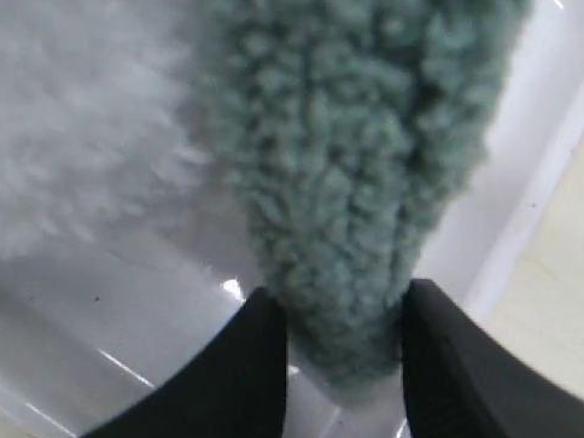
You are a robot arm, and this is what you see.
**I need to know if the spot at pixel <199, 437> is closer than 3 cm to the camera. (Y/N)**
N.

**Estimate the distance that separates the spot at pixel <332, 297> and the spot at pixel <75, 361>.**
Approximately 7.8 cm.

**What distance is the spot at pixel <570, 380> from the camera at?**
Approximately 15.9 cm.

